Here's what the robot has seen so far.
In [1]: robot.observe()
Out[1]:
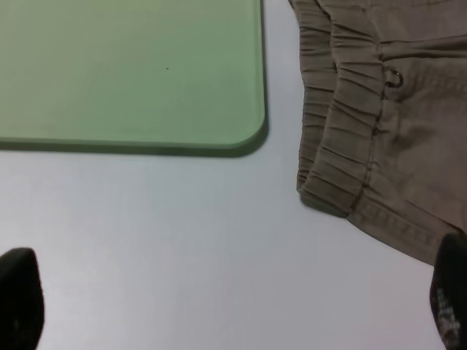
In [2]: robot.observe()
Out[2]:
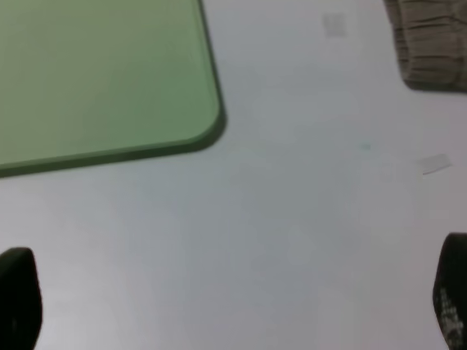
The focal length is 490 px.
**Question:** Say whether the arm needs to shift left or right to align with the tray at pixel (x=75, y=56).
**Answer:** left

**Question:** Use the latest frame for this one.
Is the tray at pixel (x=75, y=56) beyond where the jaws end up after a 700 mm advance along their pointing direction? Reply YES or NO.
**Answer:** NO

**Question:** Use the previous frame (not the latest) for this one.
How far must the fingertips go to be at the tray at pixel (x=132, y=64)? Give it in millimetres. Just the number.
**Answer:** 343

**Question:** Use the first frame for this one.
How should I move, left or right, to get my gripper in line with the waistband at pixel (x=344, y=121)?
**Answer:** right

